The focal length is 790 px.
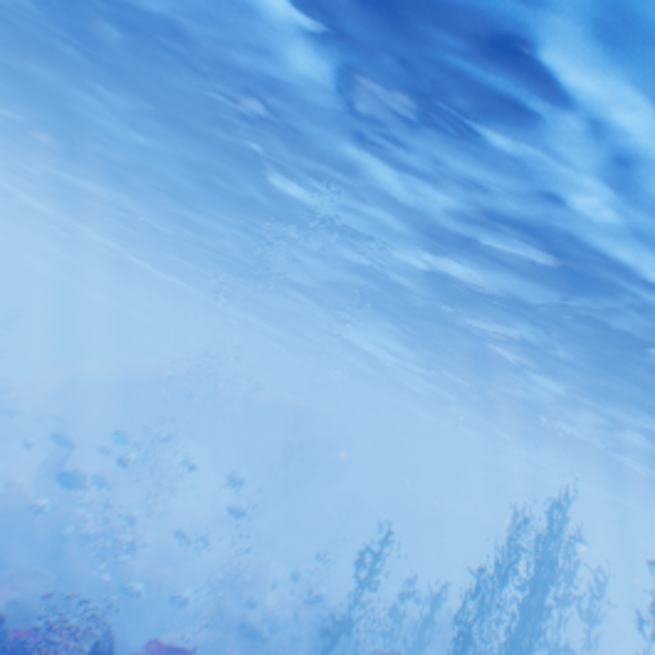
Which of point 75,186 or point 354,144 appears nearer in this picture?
point 354,144

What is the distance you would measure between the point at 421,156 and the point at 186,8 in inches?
197

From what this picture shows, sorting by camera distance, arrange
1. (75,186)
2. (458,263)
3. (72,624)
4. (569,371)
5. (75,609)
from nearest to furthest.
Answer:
(72,624)
(458,263)
(75,609)
(569,371)
(75,186)

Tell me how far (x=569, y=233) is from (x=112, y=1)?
9.98 m

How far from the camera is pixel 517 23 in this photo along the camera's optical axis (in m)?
9.98

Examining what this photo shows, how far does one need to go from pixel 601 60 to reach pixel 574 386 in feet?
64.5

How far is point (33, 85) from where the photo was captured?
24362 mm

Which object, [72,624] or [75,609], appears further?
[75,609]

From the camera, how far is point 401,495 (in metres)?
59.5

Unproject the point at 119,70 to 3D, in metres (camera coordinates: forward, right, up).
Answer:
(19.56, -4.62, 6.10)

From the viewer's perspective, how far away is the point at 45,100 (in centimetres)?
2523

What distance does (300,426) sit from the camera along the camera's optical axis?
167 feet

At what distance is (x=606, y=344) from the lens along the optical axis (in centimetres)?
2124

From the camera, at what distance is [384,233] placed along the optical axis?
2153 cm

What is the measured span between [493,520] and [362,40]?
5487cm

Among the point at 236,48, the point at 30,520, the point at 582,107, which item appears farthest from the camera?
the point at 30,520

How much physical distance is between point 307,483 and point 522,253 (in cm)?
3551

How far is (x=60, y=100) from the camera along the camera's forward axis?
24.5m

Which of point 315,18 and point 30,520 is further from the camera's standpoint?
point 30,520

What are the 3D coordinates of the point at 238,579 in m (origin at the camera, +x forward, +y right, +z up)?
(35.84, -3.25, -10.40)

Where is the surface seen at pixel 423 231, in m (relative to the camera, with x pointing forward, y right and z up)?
(19.75, 2.53, 2.48)

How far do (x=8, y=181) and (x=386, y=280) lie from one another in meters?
24.9

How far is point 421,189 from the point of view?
17.2 metres
